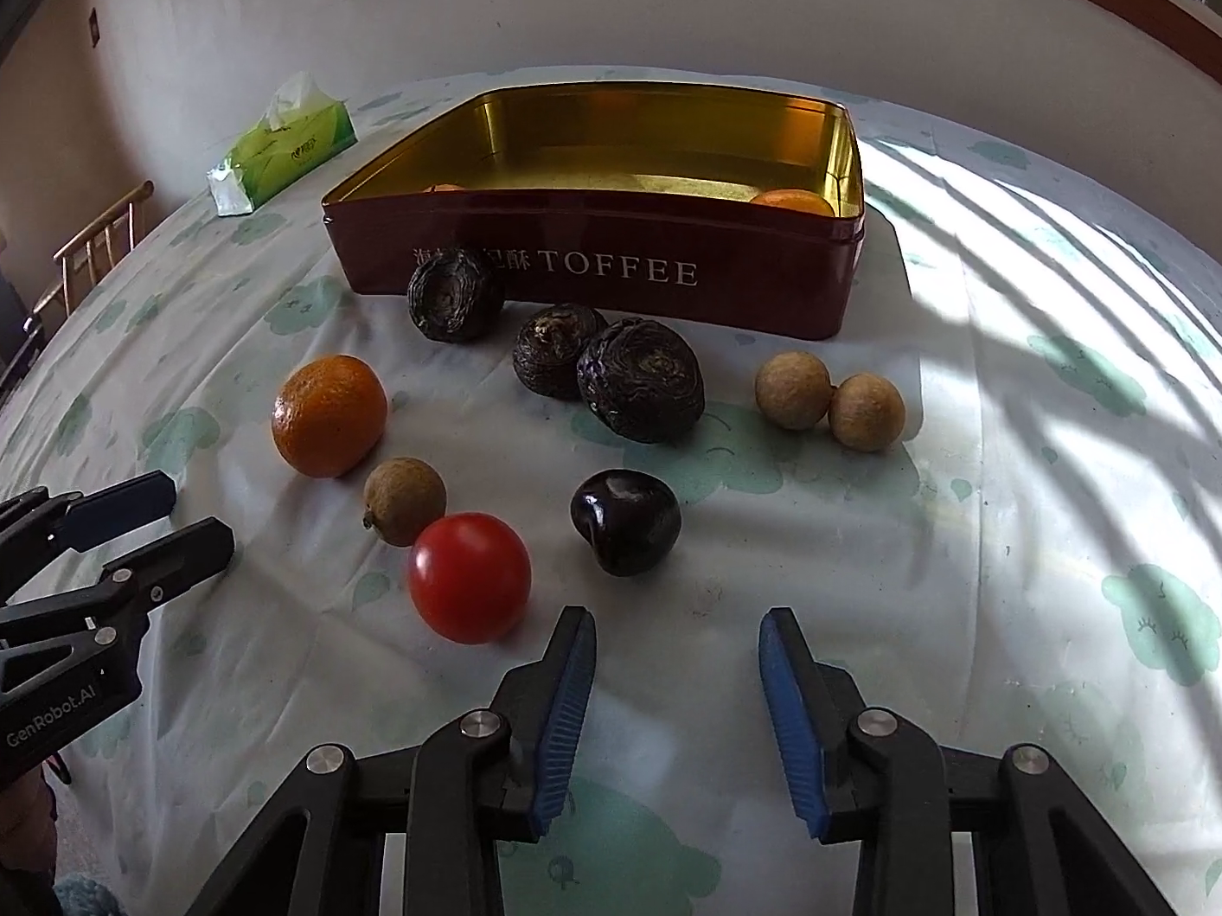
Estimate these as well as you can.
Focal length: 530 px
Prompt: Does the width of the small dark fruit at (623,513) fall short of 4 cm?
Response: Yes

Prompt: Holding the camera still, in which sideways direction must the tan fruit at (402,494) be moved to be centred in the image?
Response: Right

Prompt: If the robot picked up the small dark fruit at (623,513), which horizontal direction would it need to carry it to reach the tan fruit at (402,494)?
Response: Left

